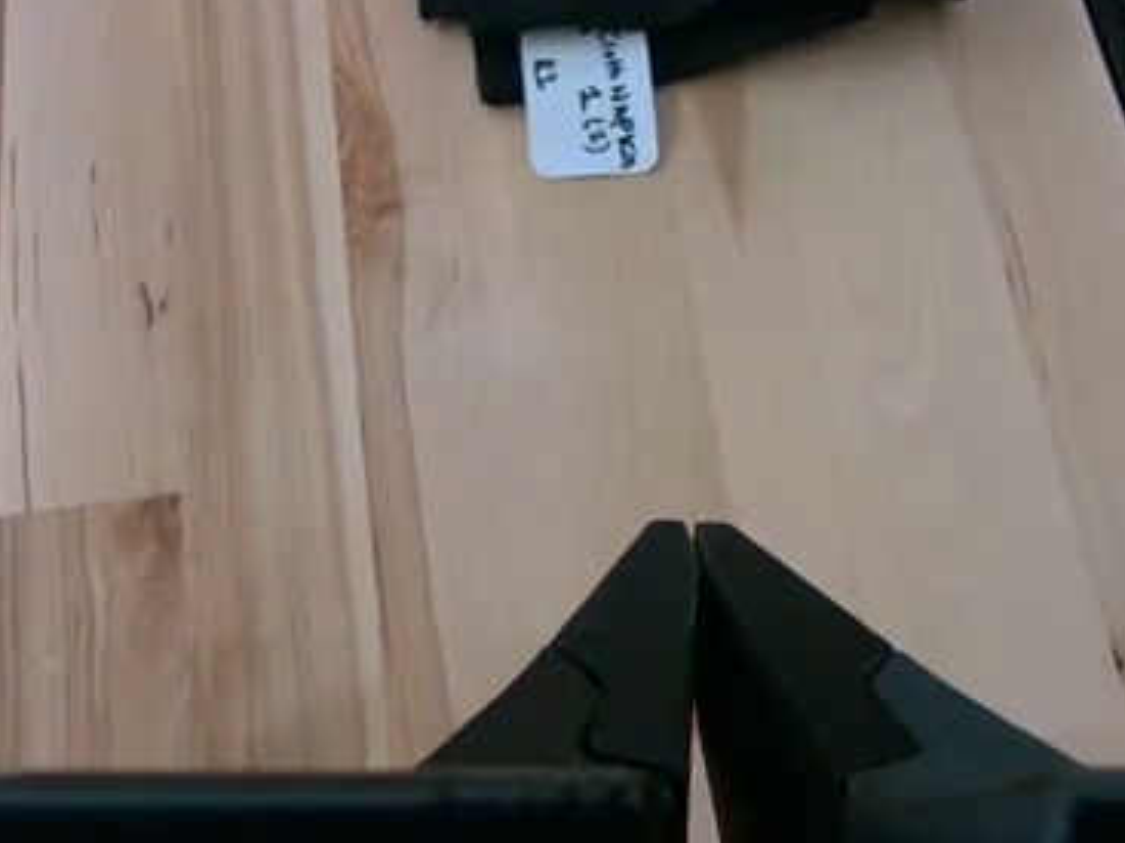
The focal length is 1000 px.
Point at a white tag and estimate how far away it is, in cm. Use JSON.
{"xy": [587, 65], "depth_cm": 27.5}
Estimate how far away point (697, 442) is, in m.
0.251
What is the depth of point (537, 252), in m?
0.263
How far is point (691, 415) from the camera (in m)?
0.253
